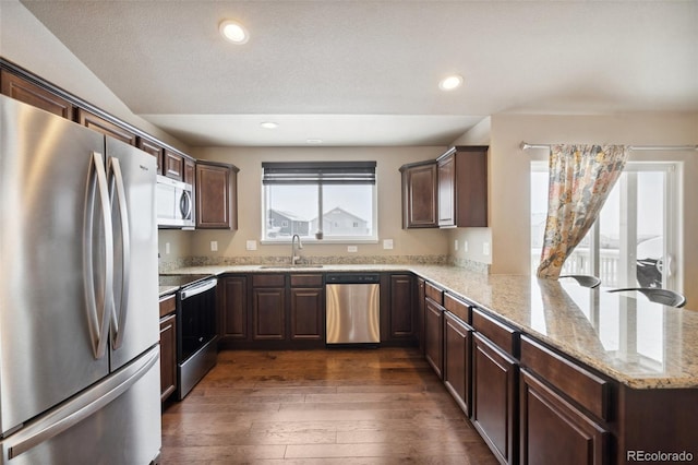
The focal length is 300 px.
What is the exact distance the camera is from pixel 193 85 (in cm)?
246

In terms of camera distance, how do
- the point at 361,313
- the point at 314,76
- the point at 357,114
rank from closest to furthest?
1. the point at 314,76
2. the point at 357,114
3. the point at 361,313

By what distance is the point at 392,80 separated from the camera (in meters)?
2.41

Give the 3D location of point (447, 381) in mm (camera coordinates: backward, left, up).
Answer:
(-2375, -776, -1171)

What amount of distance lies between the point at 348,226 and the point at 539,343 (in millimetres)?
3004

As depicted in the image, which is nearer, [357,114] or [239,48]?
[239,48]

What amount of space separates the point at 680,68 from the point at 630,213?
4.23 feet

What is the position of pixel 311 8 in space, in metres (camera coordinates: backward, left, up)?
(-1.86, 0.23, 1.38)

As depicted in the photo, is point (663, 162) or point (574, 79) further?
point (663, 162)

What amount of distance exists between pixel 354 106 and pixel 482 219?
5.32 feet

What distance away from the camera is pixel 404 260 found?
4031 mm

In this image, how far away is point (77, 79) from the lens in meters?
2.20

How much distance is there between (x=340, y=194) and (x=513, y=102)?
2.22 meters

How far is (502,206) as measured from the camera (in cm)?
287

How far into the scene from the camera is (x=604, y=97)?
2.62 m

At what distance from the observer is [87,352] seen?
1.23 meters

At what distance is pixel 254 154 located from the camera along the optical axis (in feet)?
13.0

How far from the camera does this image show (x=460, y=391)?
6.93ft

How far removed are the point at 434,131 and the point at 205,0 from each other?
2.45 metres

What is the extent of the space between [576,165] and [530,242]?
2.57ft

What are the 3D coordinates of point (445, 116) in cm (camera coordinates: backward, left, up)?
(-293, -94, 113)

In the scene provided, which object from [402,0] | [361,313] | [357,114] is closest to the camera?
[402,0]

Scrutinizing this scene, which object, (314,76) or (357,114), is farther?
(357,114)
